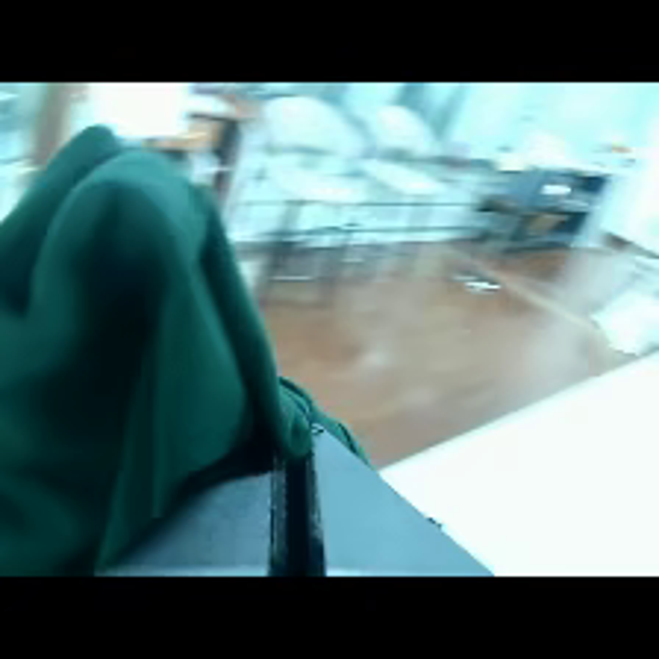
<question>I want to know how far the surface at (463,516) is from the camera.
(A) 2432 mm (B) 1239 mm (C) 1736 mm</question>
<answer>(B) 1239 mm</answer>
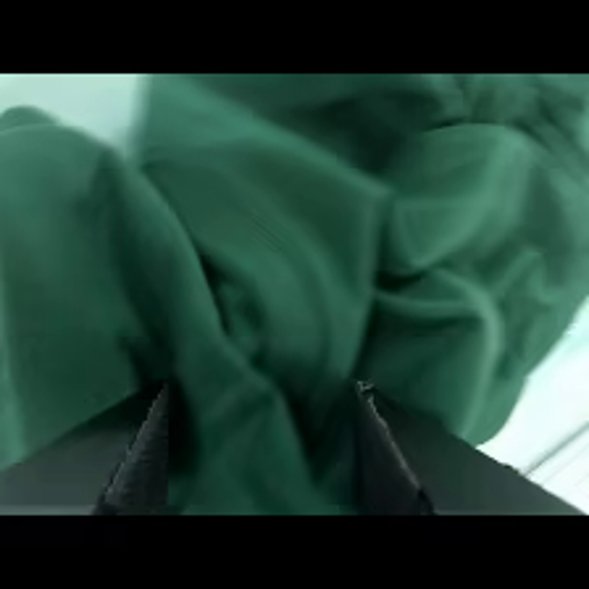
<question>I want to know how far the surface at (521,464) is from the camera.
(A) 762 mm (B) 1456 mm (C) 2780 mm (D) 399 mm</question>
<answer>(D) 399 mm</answer>
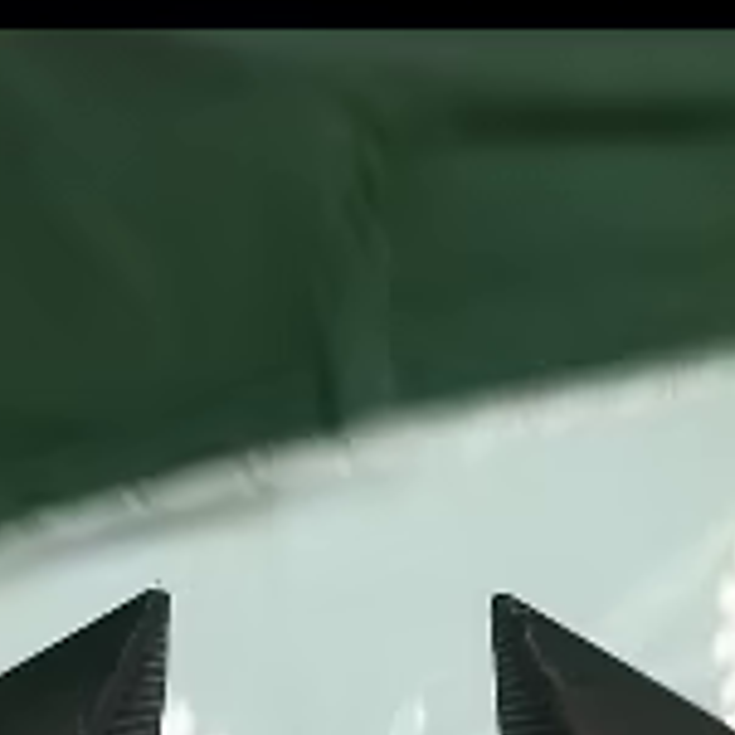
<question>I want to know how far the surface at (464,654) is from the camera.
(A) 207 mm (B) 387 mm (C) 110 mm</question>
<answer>(B) 387 mm</answer>
